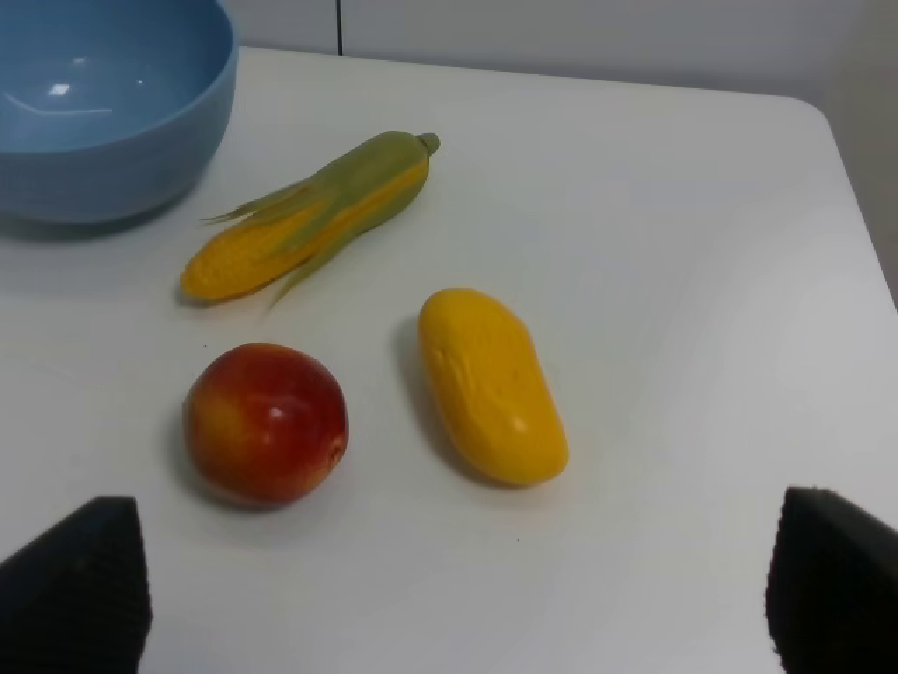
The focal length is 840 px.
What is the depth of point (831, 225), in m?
0.598
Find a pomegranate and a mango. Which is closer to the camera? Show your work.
Pomegranate: pixel (265, 421), depth ≈ 38.2 cm
Mango: pixel (493, 386), depth ≈ 42.3 cm
Compare the depths: 38.2 < 42.3
Closer: pomegranate
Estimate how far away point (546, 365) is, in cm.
49.9
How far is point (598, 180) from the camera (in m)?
0.613
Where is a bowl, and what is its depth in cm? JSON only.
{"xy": [104, 118], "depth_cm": 59.2}
